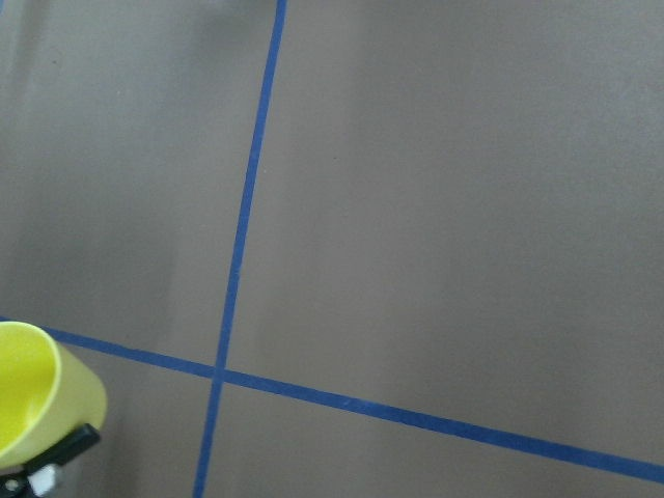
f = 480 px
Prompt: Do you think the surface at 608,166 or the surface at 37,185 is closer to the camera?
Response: The surface at 608,166.

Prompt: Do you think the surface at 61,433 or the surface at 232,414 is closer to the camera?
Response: The surface at 61,433.

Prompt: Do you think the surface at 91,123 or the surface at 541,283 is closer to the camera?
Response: The surface at 541,283.

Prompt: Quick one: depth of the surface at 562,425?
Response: ~30 centimetres.

